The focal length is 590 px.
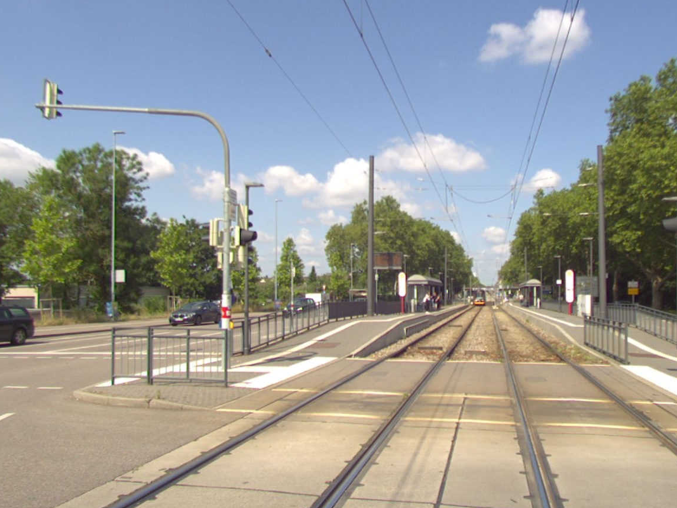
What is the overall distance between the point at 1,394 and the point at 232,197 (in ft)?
18.4

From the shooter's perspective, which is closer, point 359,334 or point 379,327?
point 359,334

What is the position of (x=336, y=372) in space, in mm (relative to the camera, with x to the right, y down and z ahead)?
(-31, 2354, 11984)

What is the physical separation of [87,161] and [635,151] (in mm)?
48269

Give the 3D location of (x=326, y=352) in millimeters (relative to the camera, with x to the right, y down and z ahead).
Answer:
(-321, 2632, 16071)

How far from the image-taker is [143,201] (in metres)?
64.5

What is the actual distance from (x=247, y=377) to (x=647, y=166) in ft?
126

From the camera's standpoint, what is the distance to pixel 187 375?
38.8 feet

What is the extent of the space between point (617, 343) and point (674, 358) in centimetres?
257

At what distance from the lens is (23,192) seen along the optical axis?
62383 millimetres

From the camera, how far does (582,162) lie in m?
71.0

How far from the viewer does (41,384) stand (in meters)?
11.3

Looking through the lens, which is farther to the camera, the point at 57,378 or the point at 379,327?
the point at 379,327

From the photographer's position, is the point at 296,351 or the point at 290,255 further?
the point at 290,255

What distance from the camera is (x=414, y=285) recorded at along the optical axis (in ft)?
160

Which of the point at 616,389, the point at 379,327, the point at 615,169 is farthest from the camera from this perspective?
the point at 615,169

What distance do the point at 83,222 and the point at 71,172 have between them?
547 cm

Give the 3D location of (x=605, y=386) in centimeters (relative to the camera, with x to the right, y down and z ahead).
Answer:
(454, 219, 978)

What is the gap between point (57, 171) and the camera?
5513 cm

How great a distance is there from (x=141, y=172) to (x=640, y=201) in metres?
45.7

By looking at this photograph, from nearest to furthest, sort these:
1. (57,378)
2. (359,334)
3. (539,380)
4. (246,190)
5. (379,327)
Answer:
(539,380) → (57,378) → (246,190) → (359,334) → (379,327)

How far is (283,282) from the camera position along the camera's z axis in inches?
2821

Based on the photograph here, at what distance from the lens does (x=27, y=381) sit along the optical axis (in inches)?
463
